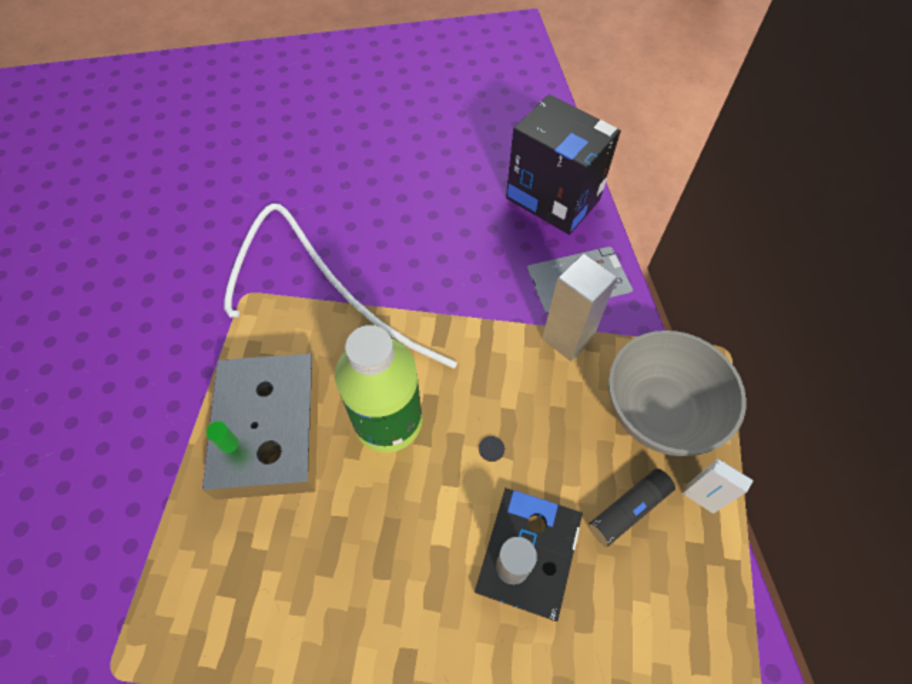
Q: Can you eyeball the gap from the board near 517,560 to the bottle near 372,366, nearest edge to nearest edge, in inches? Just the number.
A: 3
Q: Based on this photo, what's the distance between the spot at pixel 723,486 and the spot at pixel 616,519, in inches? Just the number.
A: 3
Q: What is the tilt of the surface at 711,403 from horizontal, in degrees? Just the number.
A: 48
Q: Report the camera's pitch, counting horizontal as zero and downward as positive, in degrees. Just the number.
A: 61
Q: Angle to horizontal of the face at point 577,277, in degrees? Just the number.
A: 0
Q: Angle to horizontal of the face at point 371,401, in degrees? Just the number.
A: 59
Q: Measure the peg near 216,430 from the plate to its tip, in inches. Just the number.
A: 1
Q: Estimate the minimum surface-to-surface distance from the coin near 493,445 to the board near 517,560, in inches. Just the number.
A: 1
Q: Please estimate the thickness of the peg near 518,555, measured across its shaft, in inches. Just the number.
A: 1
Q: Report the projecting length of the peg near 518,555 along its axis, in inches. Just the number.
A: 2
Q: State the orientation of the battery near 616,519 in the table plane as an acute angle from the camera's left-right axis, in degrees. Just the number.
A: 37
